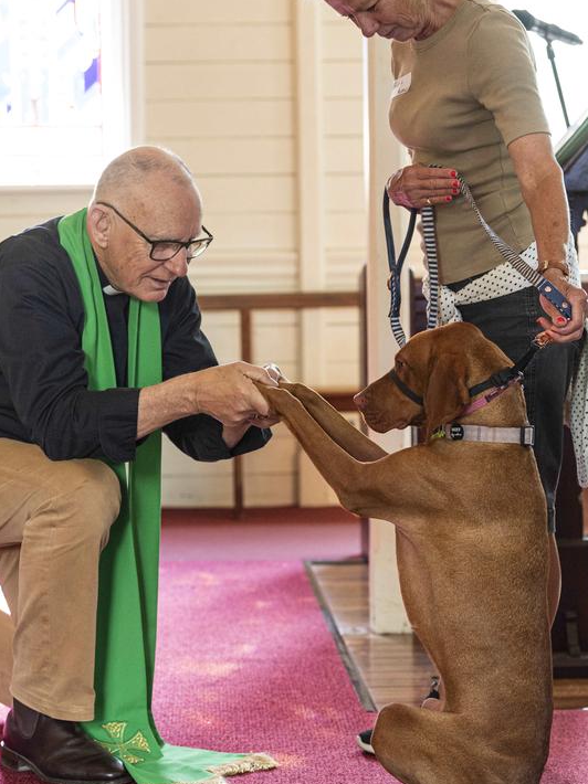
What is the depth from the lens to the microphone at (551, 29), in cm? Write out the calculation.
Edge pixels: (511, 11), (581, 44)
Physical size across the view ≈ 21.5 cm
Size in the image = √((581 - 511)² + (44 - 11)²) = 77 px
Focal length ≈ 1240 px
Distance = focal length · physical size / size in the image = 1240 · 21.5 / 77 = 346.2 cm
